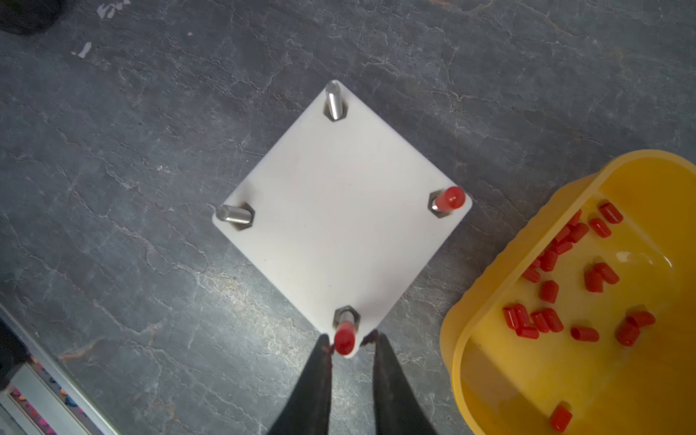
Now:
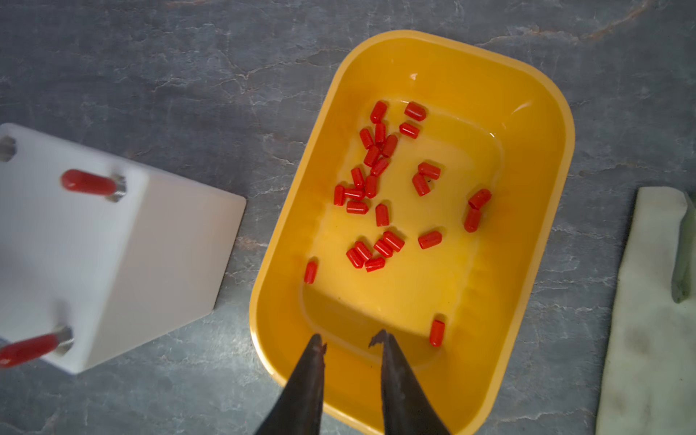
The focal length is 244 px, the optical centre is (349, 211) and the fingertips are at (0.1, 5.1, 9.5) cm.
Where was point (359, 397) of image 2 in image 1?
out of view
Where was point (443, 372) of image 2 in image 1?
out of view
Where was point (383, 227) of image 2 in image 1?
[546, 302]
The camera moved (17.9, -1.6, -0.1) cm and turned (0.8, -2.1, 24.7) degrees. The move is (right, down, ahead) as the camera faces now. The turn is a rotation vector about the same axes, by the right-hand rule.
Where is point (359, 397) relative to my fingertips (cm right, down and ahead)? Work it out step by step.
Same point in image 1: out of view, so can't triangulate
Estimated depth ≈ 18.2 cm
Right of the camera ≈ 0.7 cm
Down from the camera ≈ 12.9 cm
Offset = (right, down, depth) - fingertips = (0.7, 12.9, 18.2) - (0.1, 5.1, 9.5) = (0.6, 7.8, 8.7) cm
If I closed now, would that point be between the fingertips? no
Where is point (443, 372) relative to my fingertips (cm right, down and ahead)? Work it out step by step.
Same point in image 1: out of view, so can't triangulate
Estimated depth ≈ 20.1 cm
Right of the camera ≈ 7.7 cm
Down from the camera ≈ 12.3 cm
Offset = (right, down, depth) - fingertips = (7.7, 12.3, 20.1) - (0.1, 5.1, 9.5) = (7.6, 7.2, 10.6) cm
If I closed now, would that point be between the fingertips? no
